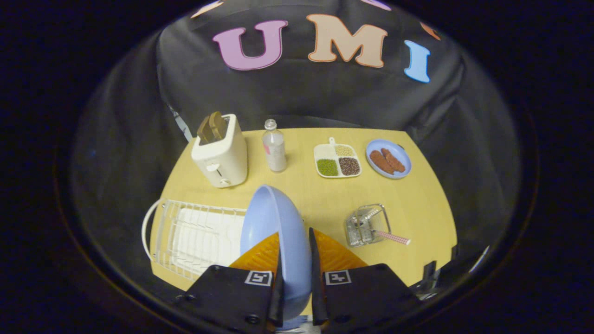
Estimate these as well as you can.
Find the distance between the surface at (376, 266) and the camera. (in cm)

Close to 6.4 cm.

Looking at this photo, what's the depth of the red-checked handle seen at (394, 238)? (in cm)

Approximately 23.0 cm.

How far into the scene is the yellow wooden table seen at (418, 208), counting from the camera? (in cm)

Estimated at 40.1 cm.

